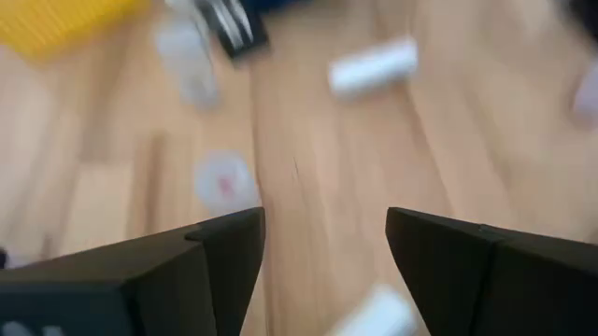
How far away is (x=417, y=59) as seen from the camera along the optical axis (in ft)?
0.91

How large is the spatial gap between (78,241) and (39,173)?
0.226 ft

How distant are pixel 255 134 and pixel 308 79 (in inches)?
2.82

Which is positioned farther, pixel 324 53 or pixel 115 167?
pixel 324 53

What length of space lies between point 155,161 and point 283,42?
159 millimetres

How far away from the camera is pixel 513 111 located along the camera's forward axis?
253mm

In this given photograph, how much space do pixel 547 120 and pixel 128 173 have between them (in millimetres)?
338

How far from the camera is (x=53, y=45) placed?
27.5cm

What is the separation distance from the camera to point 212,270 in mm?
62

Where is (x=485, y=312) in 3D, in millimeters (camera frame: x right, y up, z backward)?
(38, -29, -62)

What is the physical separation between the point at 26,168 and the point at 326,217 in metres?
0.23

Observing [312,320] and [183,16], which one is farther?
[183,16]

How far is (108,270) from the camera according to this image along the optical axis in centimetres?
4.3

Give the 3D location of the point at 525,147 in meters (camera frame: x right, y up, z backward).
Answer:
(0.177, 0.018, -0.237)

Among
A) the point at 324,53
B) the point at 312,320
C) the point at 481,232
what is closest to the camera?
the point at 481,232

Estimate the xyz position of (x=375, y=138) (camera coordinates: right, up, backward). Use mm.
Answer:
(58, 25, -240)

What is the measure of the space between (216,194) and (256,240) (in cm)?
13.7

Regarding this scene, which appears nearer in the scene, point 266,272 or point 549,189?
point 266,272

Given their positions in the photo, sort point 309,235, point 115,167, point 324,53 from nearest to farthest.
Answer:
point 309,235 → point 115,167 → point 324,53

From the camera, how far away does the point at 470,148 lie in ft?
0.78

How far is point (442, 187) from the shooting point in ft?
0.73

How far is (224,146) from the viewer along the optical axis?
0.24 metres

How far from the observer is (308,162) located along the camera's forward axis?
0.756ft
